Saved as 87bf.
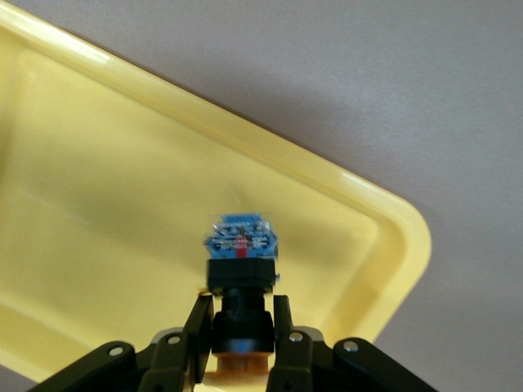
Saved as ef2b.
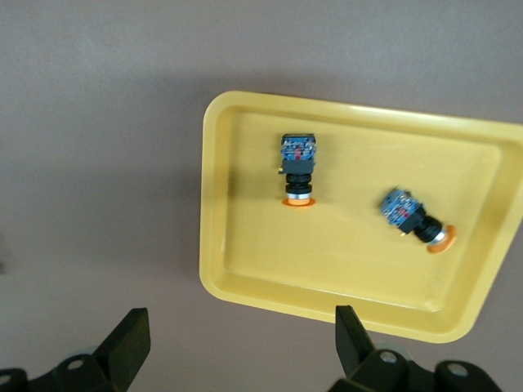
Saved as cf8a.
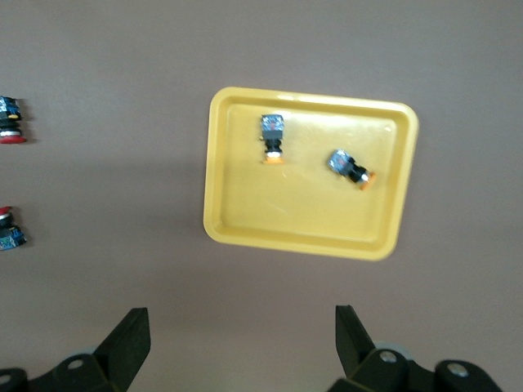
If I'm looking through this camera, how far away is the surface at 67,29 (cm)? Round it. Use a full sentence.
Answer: By my estimate, the surface at 67,29 is 53 cm from the camera.
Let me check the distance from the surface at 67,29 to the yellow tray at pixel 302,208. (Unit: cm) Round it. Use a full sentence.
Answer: A straight line from the surface at 67,29 to the yellow tray at pixel 302,208 would be 50 cm long.
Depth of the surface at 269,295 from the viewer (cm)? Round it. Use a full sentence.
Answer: Relative to the camera, the surface at 269,295 sits at a depth of 60 cm.
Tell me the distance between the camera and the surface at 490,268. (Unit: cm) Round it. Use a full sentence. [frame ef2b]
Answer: By my estimate, the surface at 490,268 is 34 cm from the camera.
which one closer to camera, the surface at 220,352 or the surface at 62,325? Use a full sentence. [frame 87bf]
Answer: When the surface at 220,352 and the surface at 62,325 are compared by distance to the camera, the closer is the surface at 220,352.
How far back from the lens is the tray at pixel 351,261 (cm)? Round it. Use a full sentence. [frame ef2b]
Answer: Seen from the camera, the tray at pixel 351,261 lies at a depth of 39 cm.
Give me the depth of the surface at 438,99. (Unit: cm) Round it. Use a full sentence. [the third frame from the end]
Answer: From the lens, the surface at 438,99 is about 19 cm away.
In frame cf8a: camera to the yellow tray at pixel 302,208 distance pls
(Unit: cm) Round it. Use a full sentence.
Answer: In camera coordinates, the yellow tray at pixel 302,208 has a depth of 56 cm.
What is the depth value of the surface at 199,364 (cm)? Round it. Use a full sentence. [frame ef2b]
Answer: From the lens, the surface at 199,364 is about 50 cm away.
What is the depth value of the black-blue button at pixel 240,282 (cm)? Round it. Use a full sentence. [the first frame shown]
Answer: The picture puts the black-blue button at pixel 240,282 at a depth of 14 cm.
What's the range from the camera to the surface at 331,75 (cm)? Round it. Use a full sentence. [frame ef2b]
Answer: By my estimate, the surface at 331,75 is 32 cm from the camera.
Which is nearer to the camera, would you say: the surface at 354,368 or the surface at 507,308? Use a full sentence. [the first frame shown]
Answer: Of the surface at 354,368 and the surface at 507,308, the shallower in depth is the surface at 354,368.
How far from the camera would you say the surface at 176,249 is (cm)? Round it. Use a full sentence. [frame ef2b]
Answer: Seen from the camera, the surface at 176,249 lies at a depth of 43 cm.
